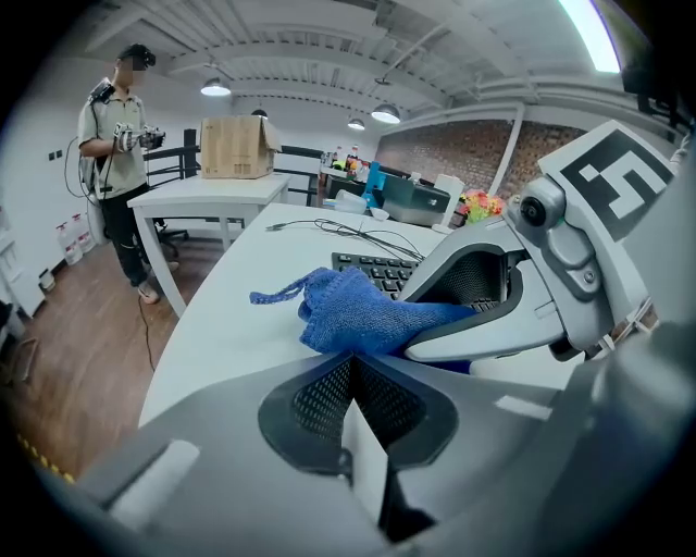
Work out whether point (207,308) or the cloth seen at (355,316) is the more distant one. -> point (207,308)
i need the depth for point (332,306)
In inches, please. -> 4 inches
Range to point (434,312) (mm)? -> 103 millimeters
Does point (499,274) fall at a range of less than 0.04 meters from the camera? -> no
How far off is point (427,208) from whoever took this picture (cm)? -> 52 centimeters
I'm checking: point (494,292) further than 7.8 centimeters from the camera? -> yes
